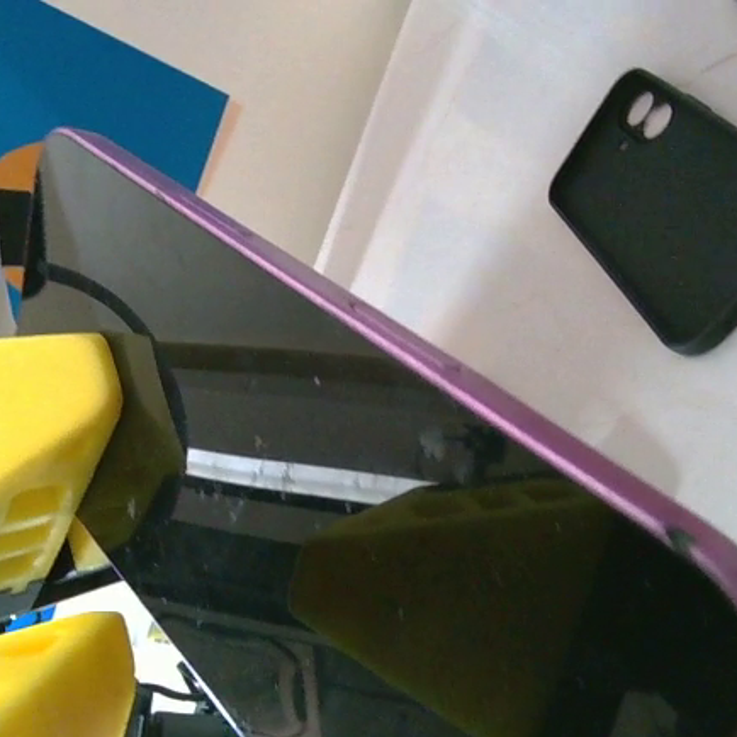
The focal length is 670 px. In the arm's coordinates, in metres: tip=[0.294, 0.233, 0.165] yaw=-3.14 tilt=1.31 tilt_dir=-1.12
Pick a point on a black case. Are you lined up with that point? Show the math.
Black case: pixel (691, 204)
Where the gripper would land if it went straight down: (391, 646)
Error right in the picture ~ -0.005 m (measured parallel to the ground, though from here the point appears right of the landing spot)
Error up in the picture ~ 0.197 m
Picture right, in the arm's axes = (cos(yaw), sin(yaw)) = (cos(-3.14), sin(-3.14)) = (-1.000, -0.002)
Picture up, in the arm's axes = (-sin(yaw), cos(yaw)) = (0.002, -1.000)
Move = error right * picture right + error up * picture up = -0.005 * (-1.000, -0.002) + 0.197 * (0.002, -1.000) = (0.005, -0.197) m
New position = tip + move = (0.294, 0.233) + (0.005, -0.197) = (0.299, 0.036) m
Length of the move = sqrt(0.005**2 + (-0.197)**2) = 0.197 m
Lined up (within 0.02 m)? 0.197 >= 0.02, so no
